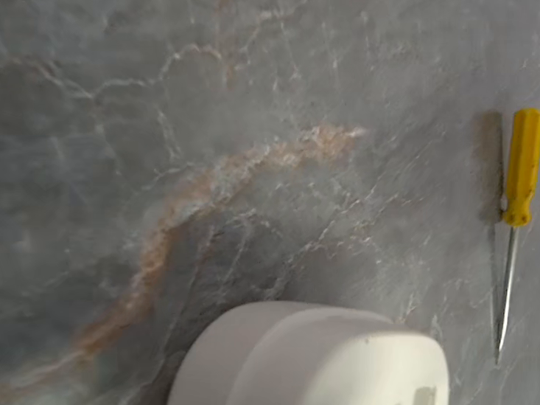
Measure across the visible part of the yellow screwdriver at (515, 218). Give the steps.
Physical span ≈ 15.6 cm
Opposite edges: (497, 358), (530, 108)
Span in the image = √((530 - 497)² + (358 - 108)²) = 252 px
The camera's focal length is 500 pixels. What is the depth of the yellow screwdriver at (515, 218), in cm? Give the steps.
Distance from the camera = focal length × physical span / span in the image = 500 × 15.6 / 252 = 31.0 cm
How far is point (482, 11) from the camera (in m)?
0.265
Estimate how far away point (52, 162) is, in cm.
9.5
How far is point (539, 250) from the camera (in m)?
0.421
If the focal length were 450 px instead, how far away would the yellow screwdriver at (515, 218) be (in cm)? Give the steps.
Distance from the camera = focal length × physical span / span in the image = 450 × 15.6 / 252 = 27.9 cm
